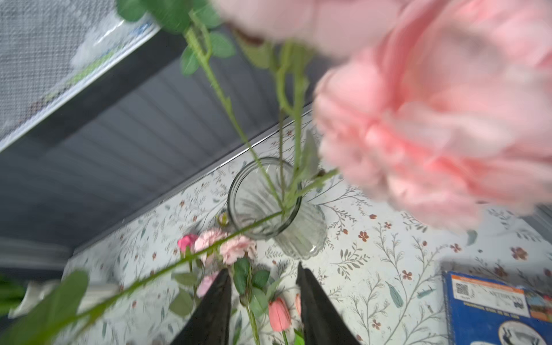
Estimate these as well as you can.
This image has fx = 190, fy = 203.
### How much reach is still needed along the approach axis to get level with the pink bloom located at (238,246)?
About 22.8 cm along the axis.

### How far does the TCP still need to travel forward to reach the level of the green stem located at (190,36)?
About 16.3 cm, forward only.

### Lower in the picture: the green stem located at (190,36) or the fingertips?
In the picture, the fingertips appear lower than the green stem located at (190,36).

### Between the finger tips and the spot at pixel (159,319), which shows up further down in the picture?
The spot at pixel (159,319) is further down in the picture.

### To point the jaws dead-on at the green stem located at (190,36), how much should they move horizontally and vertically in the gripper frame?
To line the gripper up with the green stem located at (190,36) in its own frame, it should move 7.8 cm to the left and 11.2 cm up.

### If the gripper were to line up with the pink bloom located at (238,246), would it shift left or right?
Left for the pink bloom located at (238,246).

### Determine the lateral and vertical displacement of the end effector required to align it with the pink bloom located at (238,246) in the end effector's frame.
It's 6.2 cm to the left and 22.3 cm down in the gripper's frame.

